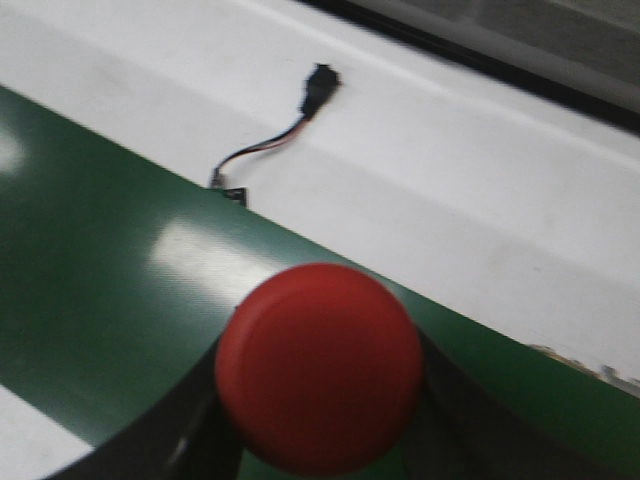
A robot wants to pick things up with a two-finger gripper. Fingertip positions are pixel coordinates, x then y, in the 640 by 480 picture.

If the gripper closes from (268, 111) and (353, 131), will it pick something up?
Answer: No

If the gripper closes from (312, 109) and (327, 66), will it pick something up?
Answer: No

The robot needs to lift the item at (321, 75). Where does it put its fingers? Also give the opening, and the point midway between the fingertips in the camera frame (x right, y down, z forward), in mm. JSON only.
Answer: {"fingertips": [[301, 74], [339, 100]], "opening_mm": 37, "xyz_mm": [3, -106, 370]}

